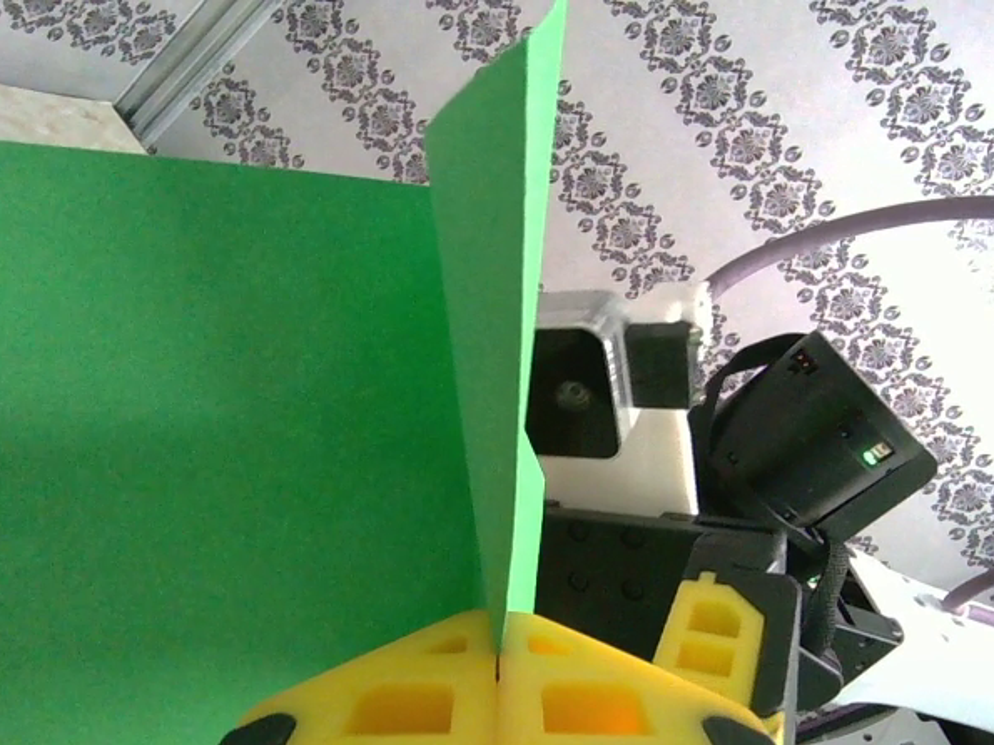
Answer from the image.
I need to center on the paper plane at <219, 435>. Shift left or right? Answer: Left.
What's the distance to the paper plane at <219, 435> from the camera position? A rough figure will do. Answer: Approx. 126 mm.
